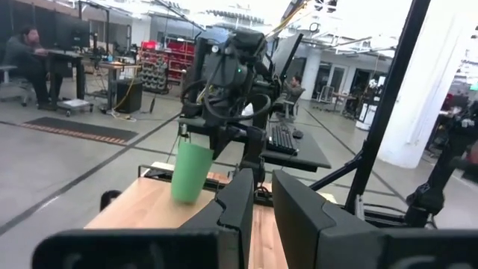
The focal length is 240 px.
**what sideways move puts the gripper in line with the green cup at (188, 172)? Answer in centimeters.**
Left: 12.4 centimeters.

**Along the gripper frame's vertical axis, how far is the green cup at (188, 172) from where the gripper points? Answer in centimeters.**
Down: 19.2 centimeters.

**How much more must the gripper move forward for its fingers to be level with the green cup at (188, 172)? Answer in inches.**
14.3 inches.

